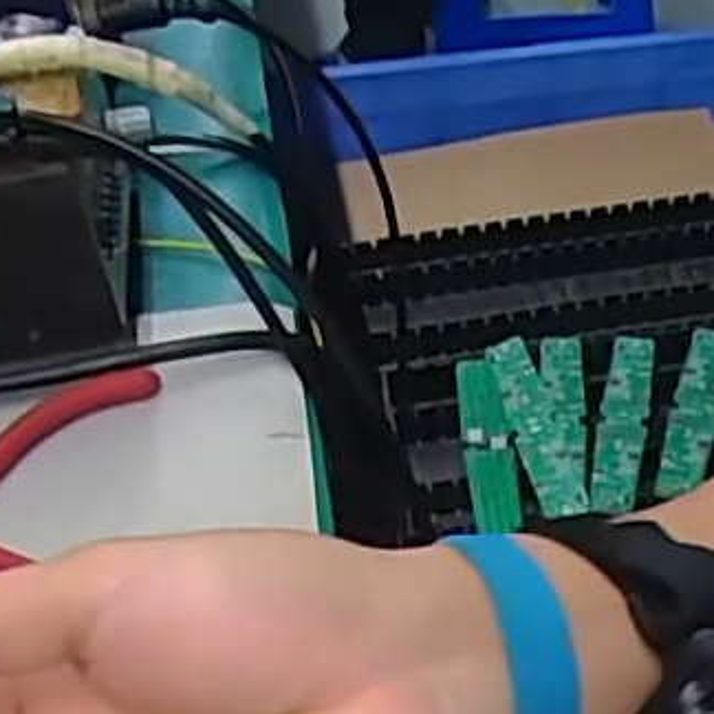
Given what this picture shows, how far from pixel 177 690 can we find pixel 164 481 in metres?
0.164

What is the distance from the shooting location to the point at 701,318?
81.9cm

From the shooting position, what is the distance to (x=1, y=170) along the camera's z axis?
404 mm

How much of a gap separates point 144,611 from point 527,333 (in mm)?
569

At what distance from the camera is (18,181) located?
40.7 cm

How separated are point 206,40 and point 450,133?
2.656 feet

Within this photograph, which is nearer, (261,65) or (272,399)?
(272,399)

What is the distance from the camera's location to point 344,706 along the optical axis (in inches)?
10.25

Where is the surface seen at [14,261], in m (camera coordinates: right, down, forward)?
(-0.106, -0.029, 0.423)

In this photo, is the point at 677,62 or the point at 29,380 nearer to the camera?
the point at 29,380

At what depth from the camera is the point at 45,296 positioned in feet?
1.419

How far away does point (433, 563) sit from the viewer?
28.2cm

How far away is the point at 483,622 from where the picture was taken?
272 mm

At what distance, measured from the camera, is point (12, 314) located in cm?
43.5

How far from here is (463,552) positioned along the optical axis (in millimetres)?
288

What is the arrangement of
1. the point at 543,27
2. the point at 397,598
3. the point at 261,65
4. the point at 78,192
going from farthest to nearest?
the point at 543,27 → the point at 261,65 → the point at 78,192 → the point at 397,598

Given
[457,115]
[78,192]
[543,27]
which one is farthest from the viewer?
[543,27]

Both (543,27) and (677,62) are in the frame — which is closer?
(677,62)

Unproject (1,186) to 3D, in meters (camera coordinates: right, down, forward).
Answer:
(-0.106, -0.051, 0.408)

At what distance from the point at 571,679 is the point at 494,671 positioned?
0.023 meters

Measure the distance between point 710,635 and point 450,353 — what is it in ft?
1.799

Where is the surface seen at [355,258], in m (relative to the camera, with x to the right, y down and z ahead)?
(0.001, -0.066, 0.877)

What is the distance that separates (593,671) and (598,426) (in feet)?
1.508
